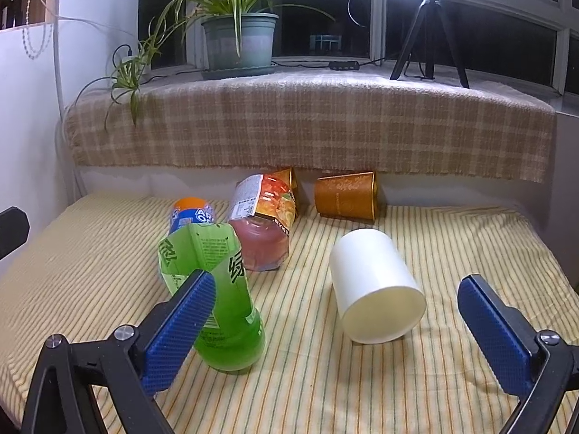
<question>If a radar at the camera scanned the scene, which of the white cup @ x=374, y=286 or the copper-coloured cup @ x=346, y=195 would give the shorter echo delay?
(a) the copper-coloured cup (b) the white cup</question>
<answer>(b) the white cup</answer>
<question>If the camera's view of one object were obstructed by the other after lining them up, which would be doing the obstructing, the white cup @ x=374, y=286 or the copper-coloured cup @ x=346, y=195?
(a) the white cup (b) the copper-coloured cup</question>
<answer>(a) the white cup</answer>
